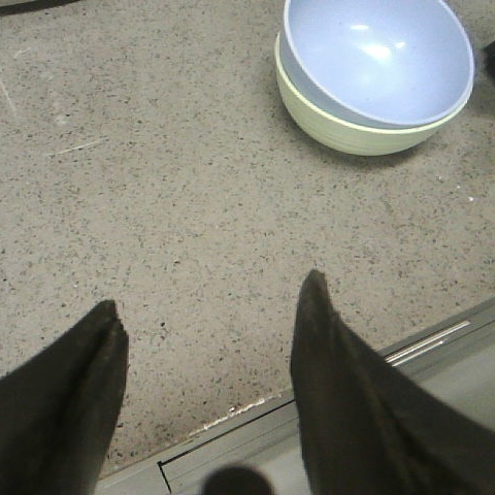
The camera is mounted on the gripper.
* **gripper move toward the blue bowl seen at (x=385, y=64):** right by 13.3 cm, then up by 5.1 cm, then forward by 31.5 cm
